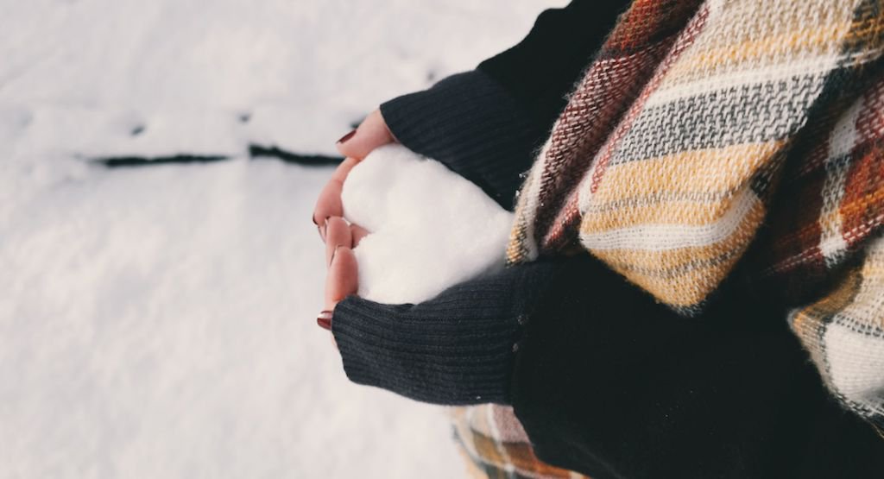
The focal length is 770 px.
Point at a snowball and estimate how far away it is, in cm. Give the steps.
Pixel: (420, 226)
Edge pixels: (344, 184), (499, 268)
Apparent size = √((499 − 344)² + (268 − 184)²) = 176 px
Real size ≈ 9.8 cm
Distance = focal length × real size ÷ apparent size = 770 × 9.8 ÷ 176 = 42.9 cm
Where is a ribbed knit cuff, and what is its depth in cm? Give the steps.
Pixel: (441, 339)
Edge pixels: (344, 362), (526, 317)
Apparent size = √((526 − 344)² + (362 − 317)²) = 187 px
Real size ≈ 9.2 cm
Distance = focal length × real size ÷ apparent size = 770 × 9.2 ÷ 187 = 37.9 cm
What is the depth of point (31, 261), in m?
0.630
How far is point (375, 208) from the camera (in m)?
0.458
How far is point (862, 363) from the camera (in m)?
0.286
